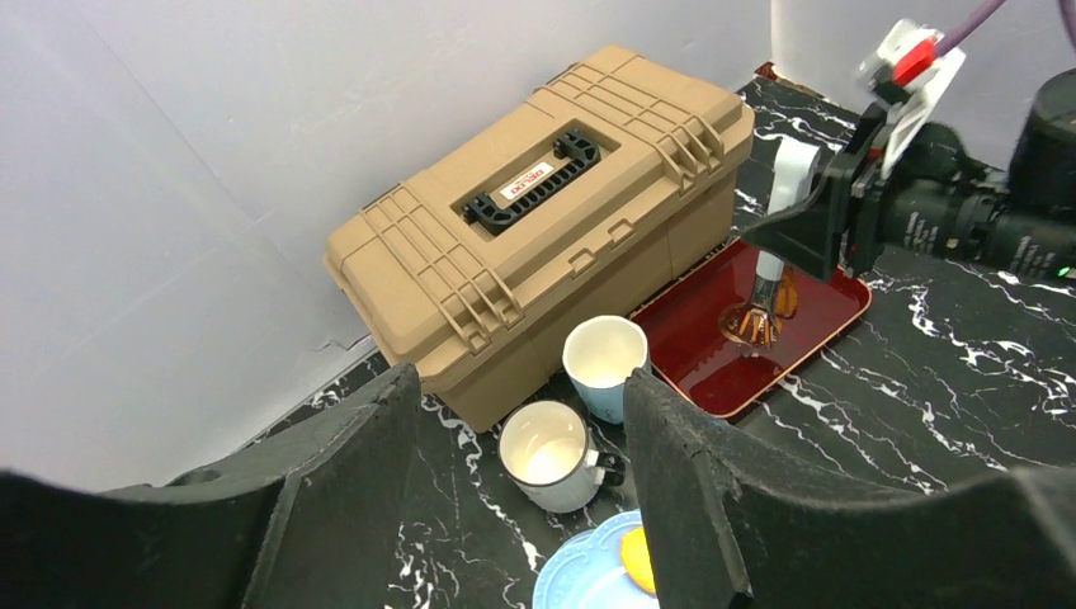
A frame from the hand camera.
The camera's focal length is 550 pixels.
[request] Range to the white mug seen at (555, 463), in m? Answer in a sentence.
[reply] In camera coordinates, the white mug seen at (555, 463) has a depth of 0.506 m.
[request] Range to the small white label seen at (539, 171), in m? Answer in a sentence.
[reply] In camera coordinates, the small white label seen at (539, 171) has a depth of 0.578 m.
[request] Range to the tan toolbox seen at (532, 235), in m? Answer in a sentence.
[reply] In camera coordinates, the tan toolbox seen at (532, 235) has a depth of 0.503 m.
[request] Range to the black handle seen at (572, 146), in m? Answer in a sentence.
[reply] In camera coordinates, the black handle seen at (572, 146) has a depth of 0.563 m.
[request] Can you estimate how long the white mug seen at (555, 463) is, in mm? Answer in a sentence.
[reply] From one end to the other, the white mug seen at (555, 463) is roughly 115 mm.
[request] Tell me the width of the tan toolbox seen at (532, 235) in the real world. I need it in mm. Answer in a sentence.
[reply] From the image, the width of the tan toolbox seen at (532, 235) is estimated at 263 mm.
